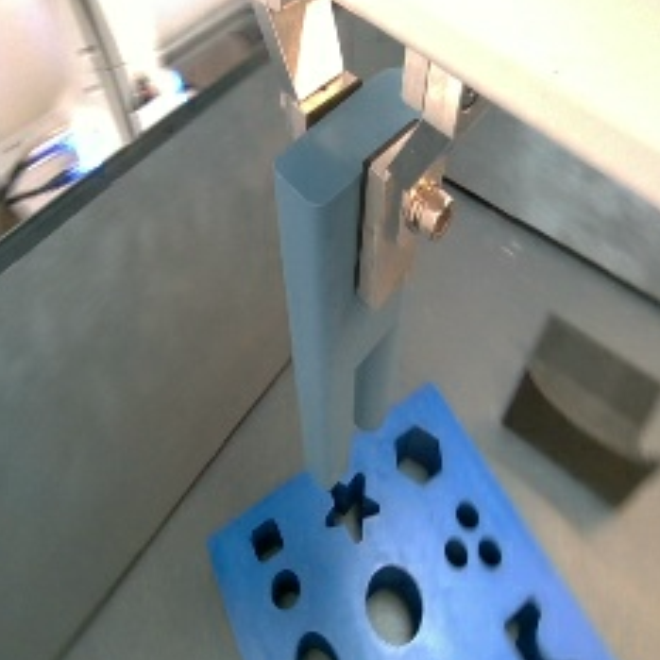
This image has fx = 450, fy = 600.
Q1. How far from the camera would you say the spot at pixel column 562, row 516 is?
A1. 413 millimetres

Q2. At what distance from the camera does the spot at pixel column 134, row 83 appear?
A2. 547 millimetres

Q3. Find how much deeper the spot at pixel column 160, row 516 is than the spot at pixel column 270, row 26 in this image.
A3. 290 millimetres

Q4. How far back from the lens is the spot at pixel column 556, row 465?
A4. 437 millimetres

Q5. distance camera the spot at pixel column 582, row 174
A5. 562 millimetres

